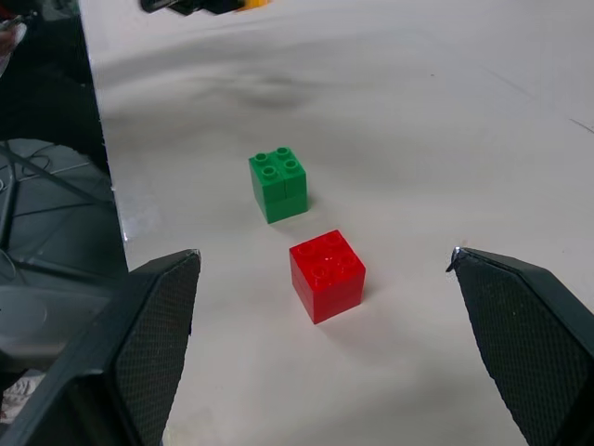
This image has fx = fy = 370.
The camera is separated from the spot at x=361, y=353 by 18.9 centimeters.
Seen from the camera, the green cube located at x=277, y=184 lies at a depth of 23.6 centimeters.
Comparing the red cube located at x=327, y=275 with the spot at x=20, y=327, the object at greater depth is the spot at x=20, y=327.
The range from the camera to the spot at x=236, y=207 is 26.8 centimeters.
